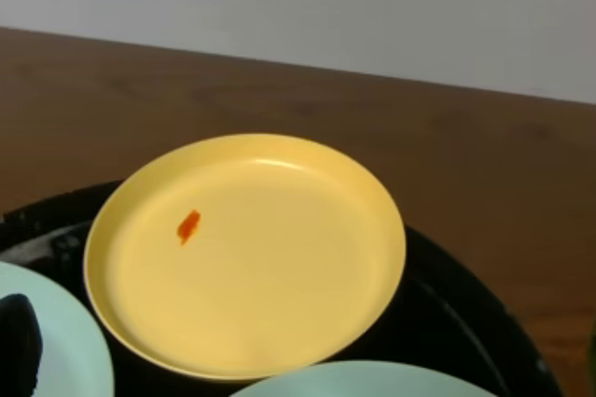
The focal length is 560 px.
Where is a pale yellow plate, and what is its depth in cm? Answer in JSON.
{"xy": [239, 301], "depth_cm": 30.9}
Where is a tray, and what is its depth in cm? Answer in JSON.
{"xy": [445, 329], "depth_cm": 30.8}
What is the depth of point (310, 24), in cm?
60.2
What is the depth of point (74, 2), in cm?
65.5
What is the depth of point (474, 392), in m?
0.241
